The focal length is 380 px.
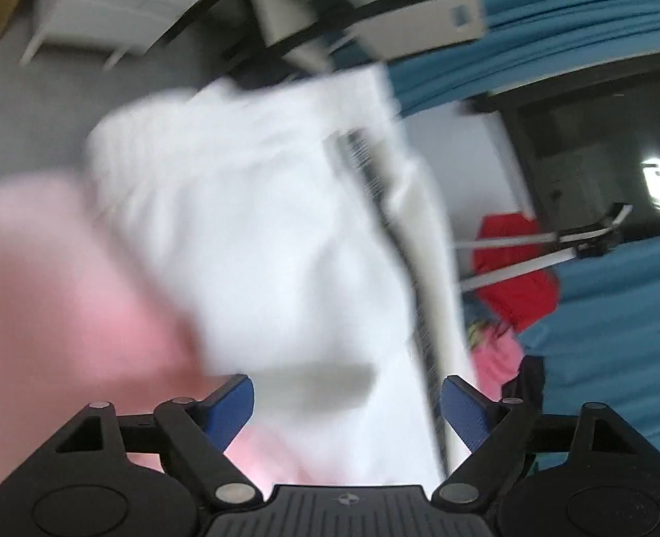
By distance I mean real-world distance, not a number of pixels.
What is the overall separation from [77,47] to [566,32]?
1962 millimetres

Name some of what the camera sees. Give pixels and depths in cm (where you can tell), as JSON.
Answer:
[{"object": "chair", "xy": [397, 21], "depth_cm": 101.2}, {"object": "white zip-up garment", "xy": [264, 241]}, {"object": "rack", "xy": [520, 267]}, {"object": "pastel bedspread", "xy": [28, 292]}]

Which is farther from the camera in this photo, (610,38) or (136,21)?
(610,38)

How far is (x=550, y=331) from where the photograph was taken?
1.607 m

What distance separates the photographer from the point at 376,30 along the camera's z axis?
105.5 cm

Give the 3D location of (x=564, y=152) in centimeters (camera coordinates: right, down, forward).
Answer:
(112.4, -57.5, 157.8)

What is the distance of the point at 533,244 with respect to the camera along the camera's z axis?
1.283m

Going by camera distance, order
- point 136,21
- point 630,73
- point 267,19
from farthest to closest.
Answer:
1. point 630,73
2. point 267,19
3. point 136,21

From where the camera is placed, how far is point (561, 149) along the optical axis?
1.582 metres

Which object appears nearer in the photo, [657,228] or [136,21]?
[136,21]

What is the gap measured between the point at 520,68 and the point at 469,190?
647 millimetres

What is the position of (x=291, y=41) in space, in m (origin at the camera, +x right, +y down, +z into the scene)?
(-0.123, -0.685, 1.027)

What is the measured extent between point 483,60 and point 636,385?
1755 mm

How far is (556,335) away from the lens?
5.246 feet

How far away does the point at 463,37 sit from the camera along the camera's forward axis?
114.7 centimetres

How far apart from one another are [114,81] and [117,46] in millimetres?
169

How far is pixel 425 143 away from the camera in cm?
179.2

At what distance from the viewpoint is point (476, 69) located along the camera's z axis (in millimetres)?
1507
